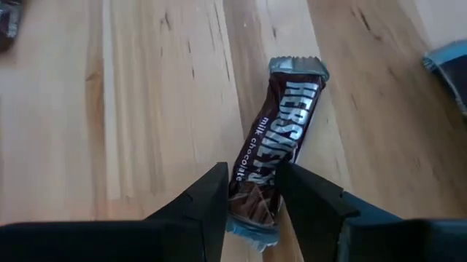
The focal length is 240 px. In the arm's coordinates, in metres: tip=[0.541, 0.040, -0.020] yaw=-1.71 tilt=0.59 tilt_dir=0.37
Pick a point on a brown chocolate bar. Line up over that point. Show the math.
Brown chocolate bar: at (271, 145)
Going straight down, the gripper lands at: (260, 171)
Gap right in the image ≈ 0.010 m
Gap up in the image ≈ 0.010 m
Image right, in the arm's axes = (cos(yaw), sin(yaw)) = (cos(-1.71), sin(-1.71)) = (-0.139, -0.990)
Image up, in the arm's axes = (-sin(yaw), cos(yaw)) = (0.990, -0.139)
Move = gap right × image right + gap up × image up = 0.010 × (-0.139, -0.990) + 0.010 × (0.990, -0.139) = (0.009, -0.011) m
New position = tip + move = (0.541, 0.040) + (0.009, -0.011) = (0.550, 0.029) m
Distance to move = √(0.009² + (-0.011)²) = 0.014 m
Lined up before moving (within 0.02 m)? 0.014 < 0.02, so yes
